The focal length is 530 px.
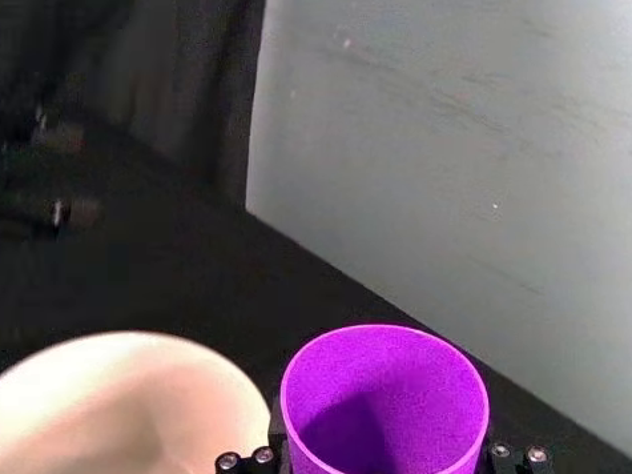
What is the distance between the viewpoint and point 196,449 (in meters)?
0.30

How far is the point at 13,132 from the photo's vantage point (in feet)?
1.26

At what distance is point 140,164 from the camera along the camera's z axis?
67.3cm

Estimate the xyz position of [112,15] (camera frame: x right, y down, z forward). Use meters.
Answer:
(-0.312, -0.341, 0.805)

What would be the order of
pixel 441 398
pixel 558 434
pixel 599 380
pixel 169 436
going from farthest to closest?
pixel 599 380, pixel 558 434, pixel 169 436, pixel 441 398

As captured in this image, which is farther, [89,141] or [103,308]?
[89,141]

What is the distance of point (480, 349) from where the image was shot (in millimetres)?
796

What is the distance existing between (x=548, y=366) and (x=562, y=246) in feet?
0.59

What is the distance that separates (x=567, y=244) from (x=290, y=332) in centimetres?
42.5

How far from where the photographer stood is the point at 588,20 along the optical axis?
0.60m

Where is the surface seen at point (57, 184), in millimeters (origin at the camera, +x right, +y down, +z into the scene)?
(-283, -58, 586)

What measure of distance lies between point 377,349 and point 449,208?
64.5cm

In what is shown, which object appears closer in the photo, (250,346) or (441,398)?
(441,398)

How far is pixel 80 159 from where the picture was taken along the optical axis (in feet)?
2.13

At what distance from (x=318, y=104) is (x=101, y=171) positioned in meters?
0.39

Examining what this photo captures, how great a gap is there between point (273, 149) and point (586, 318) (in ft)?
1.94

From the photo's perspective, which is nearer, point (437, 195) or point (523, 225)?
point (523, 225)

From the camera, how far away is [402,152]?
80.2 centimetres

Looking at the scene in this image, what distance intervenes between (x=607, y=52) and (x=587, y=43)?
0.03m

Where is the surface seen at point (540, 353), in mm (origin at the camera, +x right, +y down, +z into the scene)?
(321, 166, 736)

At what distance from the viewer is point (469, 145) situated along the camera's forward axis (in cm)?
73.1

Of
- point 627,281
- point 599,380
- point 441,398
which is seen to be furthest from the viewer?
point 599,380

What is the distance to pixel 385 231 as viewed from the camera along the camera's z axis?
2.810 ft
